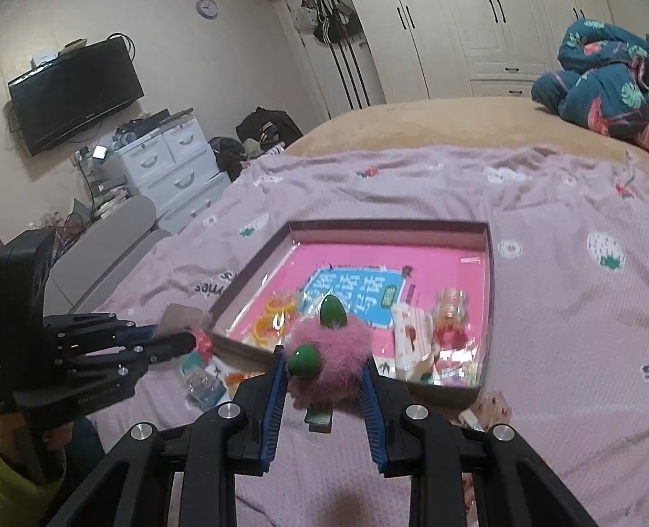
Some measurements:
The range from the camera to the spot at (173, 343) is 18.6 centimetres.
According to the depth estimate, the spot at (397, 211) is 45.1 centimetres from the camera.
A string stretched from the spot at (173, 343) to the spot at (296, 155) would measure 93.0 centimetres.
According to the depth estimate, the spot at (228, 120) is 208.5 centimetres from the camera.
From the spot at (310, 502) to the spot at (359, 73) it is 346.7 centimetres.
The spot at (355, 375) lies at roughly 10.6 centimetres from the camera.
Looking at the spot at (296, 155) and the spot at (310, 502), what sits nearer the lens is the spot at (310, 502).
